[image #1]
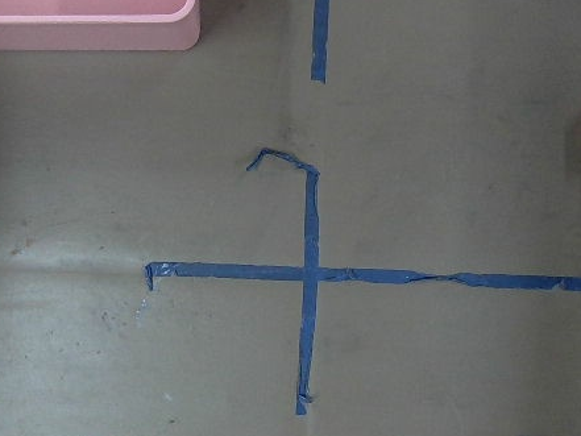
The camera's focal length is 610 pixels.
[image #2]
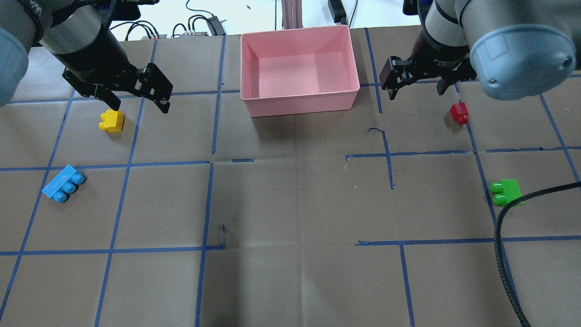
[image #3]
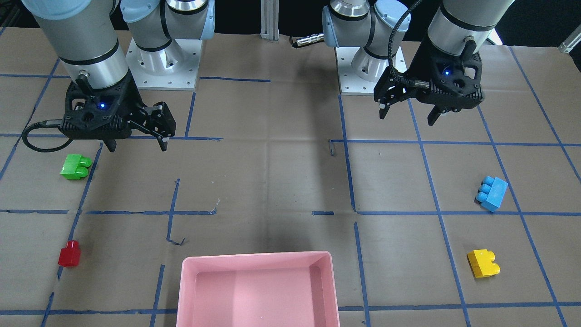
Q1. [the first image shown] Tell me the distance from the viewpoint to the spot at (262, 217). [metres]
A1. 0.432 m

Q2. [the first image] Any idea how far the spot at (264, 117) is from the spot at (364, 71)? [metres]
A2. 0.077 m

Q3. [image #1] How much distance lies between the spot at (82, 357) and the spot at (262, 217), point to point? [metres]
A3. 0.163 m

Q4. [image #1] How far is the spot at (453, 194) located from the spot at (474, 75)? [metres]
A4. 0.084 m

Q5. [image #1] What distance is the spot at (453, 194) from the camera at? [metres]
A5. 0.436 m

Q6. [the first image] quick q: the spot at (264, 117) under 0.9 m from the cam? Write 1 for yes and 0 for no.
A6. 1

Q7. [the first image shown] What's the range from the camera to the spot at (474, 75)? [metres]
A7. 0.433 m

